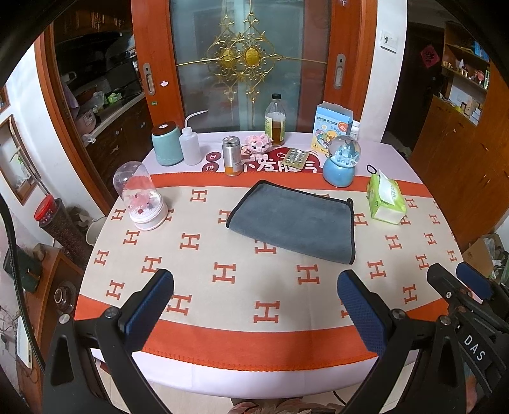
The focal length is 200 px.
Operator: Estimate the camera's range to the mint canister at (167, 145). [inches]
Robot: Approximately 22.6 in.
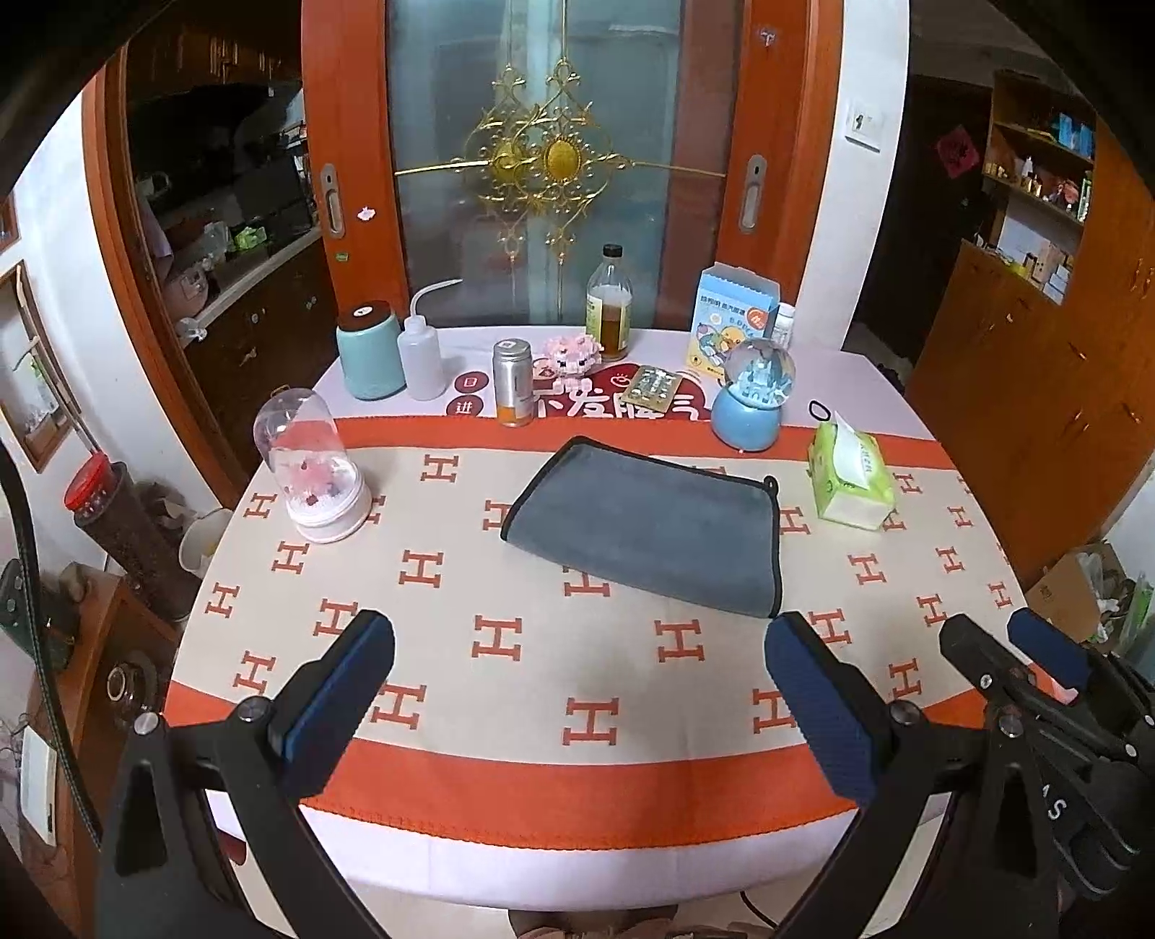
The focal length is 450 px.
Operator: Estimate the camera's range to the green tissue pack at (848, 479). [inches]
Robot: Approximately 18.5 in.
